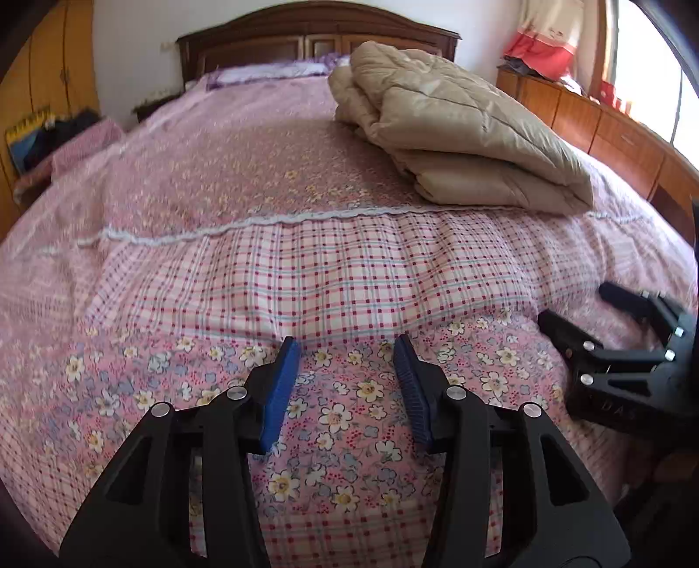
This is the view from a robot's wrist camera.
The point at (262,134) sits 12.0 in from the camera.
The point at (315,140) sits 11.0 in from the camera.
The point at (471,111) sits 5.8 in from the camera.
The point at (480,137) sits 5.8 in from the camera.
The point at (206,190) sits 7.9 in from the camera.
